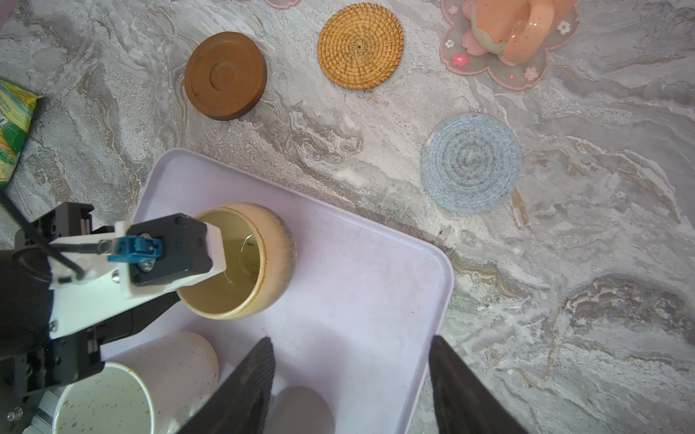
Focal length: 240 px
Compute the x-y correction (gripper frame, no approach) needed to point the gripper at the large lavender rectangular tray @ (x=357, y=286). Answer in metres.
0.009 metres to the right, 0.104 metres down
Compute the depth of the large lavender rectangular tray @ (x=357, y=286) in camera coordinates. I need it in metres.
around 0.275 metres
